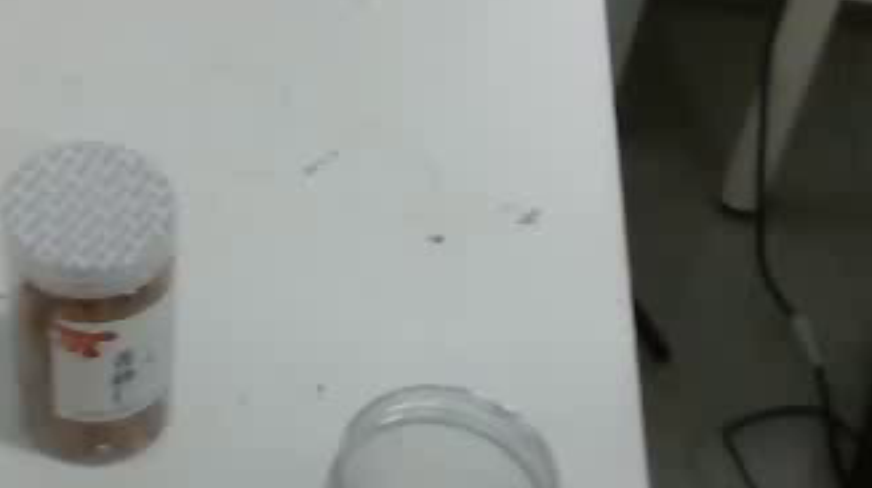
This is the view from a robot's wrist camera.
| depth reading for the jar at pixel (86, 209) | 57.4 cm |
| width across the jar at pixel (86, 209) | 6.0 cm |
